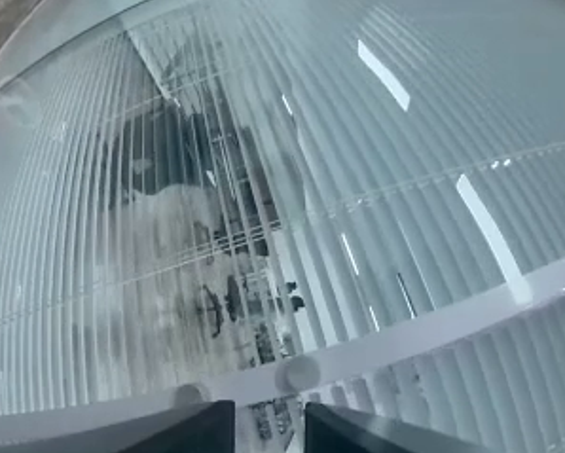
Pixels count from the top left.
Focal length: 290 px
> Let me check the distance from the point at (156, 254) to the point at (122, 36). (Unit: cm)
69.0cm
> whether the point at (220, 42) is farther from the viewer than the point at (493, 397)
Yes
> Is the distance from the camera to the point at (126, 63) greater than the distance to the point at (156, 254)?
Yes
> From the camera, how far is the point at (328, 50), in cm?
45.1cm
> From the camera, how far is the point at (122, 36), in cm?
64.8cm
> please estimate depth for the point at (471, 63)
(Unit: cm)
39.3cm
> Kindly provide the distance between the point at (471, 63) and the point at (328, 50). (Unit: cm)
23.0cm
